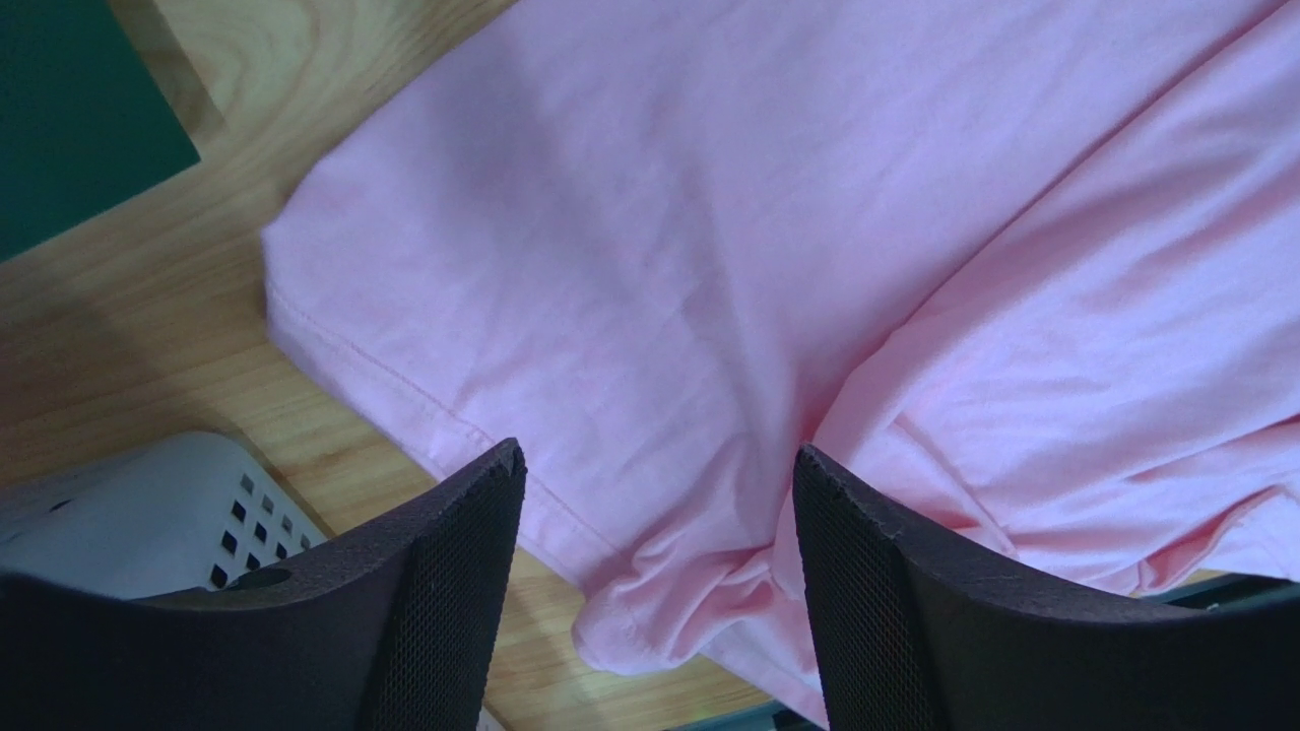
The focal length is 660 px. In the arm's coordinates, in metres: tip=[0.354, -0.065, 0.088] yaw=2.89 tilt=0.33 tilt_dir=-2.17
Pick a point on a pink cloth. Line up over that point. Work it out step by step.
Pink cloth: at (711, 231)
Going straight down, the gripper lands at: (630, 300)
Offset right in the image ≈ 0.026 m
Offset up in the image ≈ 0.023 m
Image right, in the arm's axes = (cos(yaw), sin(yaw)) = (cos(2.89), sin(2.89)) = (-0.969, 0.249)
Image up, in the arm's axes = (-sin(yaw), cos(yaw)) = (-0.249, -0.969)
Move = offset right × image right + offset up × image up = 0.026 × (-0.969, 0.249) + 0.023 × (-0.249, -0.969) = (-0.031, -0.016) m
Goal = tip + move = (0.354, -0.065) + (-0.031, -0.016) = (0.323, -0.081) m
Distance to move = √((-0.031)² + (-0.016)²) = 0.035 m
Lined up before the move (within 0.02 m)? 0.035 ≥ 0.02, so no
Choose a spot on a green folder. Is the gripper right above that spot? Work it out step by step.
Green folder: at (96, 143)
Going straight down, the gripper lands at: (630, 300)
Offset right in the image ≈ -0.113 m
Offset up in the image ≈ 0.063 m
Image right, in the arm's axes = (cos(yaw), sin(yaw)) = (cos(2.89), sin(2.89)) = (-0.969, 0.249)
Image up, in the arm's axes = (-sin(yaw), cos(yaw)) = (-0.249, -0.969)
Move = offset right × image right + offset up × image up = -0.113 × (-0.969, 0.249) + 0.063 × (-0.249, -0.969) = (0.094, -0.089) m
Goal = tip + move = (0.354, -0.065) + (0.094, -0.089) = (0.448, -0.154) m
Distance to move = √(0.094² + (-0.089)²) = 0.129 m
Lined up (within 0.02 m)? 0.129 ≥ 0.02, so no
